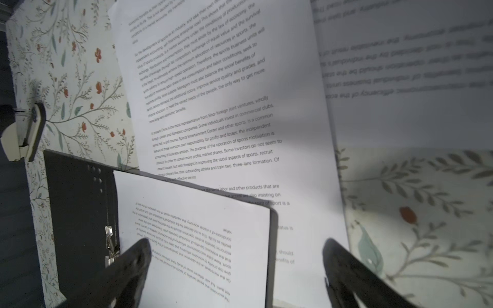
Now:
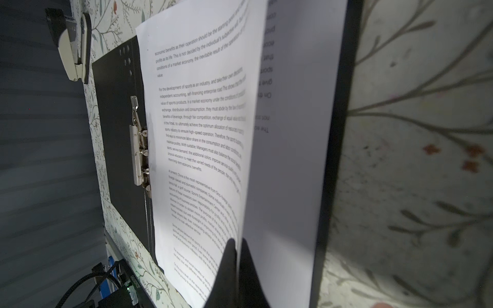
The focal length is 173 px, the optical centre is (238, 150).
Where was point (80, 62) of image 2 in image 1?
[26, 144]
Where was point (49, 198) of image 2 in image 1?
out of view
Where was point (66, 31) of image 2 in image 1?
[14, 124]
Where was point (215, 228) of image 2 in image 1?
out of view
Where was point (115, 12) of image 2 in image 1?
[83, 130]
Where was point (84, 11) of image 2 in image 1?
[36, 100]
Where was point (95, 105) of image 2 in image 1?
[42, 187]
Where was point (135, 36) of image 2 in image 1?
[109, 167]
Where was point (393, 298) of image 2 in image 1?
out of view
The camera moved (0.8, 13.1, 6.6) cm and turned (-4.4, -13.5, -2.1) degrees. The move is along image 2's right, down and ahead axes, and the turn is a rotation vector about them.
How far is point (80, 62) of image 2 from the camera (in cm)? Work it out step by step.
In image 1: (26, 144)
Lens distortion: small, but non-square pixels can throw off triangulation
Depth ≈ 40.2 cm
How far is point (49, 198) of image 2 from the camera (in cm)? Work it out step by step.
In image 1: out of view, so can't triangulate
Depth ≈ 48.7 cm
